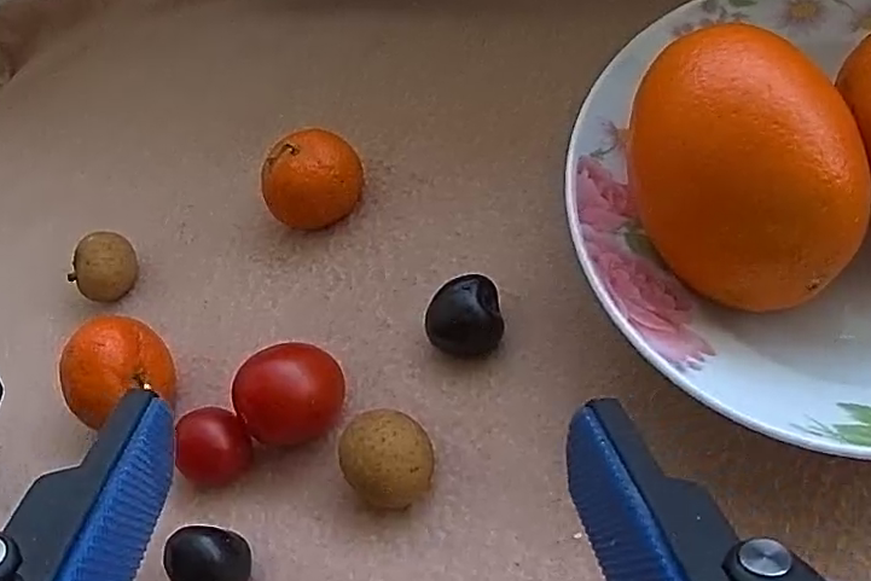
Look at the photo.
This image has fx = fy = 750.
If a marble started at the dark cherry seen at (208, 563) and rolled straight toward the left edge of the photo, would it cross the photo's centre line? No.
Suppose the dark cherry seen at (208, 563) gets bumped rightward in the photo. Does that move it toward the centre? Yes.
